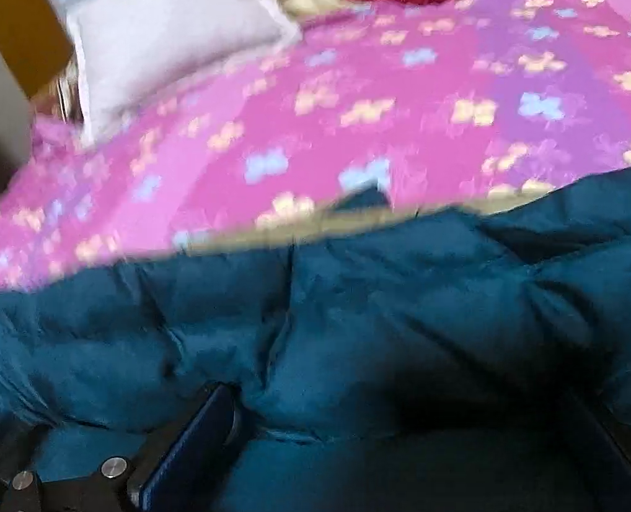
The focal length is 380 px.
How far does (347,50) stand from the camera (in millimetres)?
420

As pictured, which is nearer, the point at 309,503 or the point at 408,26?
the point at 309,503

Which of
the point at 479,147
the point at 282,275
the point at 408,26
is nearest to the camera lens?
the point at 282,275

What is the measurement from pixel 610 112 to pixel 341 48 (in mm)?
329

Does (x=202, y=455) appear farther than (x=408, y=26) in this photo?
No

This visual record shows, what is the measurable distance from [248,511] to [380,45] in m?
0.457

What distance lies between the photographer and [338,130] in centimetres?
29.9

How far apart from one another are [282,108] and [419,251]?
0.975ft

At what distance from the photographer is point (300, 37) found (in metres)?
0.557

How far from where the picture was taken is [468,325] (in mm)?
95

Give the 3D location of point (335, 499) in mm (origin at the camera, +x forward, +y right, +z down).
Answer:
(86, 3, 64)

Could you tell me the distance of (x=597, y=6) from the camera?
1.159 ft

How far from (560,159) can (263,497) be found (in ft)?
0.782

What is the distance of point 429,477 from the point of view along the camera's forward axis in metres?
0.086

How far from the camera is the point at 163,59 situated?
546mm

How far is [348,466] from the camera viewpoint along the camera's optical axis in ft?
0.309

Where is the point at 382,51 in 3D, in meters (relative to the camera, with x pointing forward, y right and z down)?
(0.387, 0.067, -0.235)

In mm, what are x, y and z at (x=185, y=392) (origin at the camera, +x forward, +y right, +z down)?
(122, -47, 46)

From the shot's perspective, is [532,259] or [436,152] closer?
[532,259]

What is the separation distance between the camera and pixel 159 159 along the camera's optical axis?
0.400 m

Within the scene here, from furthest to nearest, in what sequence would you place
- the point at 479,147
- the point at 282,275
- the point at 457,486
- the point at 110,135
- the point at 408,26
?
the point at 110,135 → the point at 408,26 → the point at 479,147 → the point at 282,275 → the point at 457,486

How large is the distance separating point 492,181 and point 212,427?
19.7 centimetres

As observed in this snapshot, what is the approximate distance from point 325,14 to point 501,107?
1.784ft
